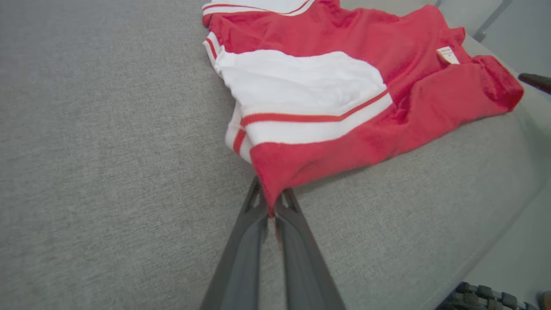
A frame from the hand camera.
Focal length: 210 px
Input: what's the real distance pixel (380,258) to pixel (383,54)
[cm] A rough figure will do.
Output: It comes to 22 cm.
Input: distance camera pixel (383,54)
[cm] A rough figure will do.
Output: The camera is 24 cm from pixel (383,54).
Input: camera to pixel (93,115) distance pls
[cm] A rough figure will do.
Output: Around 14 cm.
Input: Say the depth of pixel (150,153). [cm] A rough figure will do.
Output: About 13 cm.
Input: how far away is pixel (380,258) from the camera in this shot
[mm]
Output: Maybe 139 mm.
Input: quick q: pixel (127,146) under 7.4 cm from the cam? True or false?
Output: False.
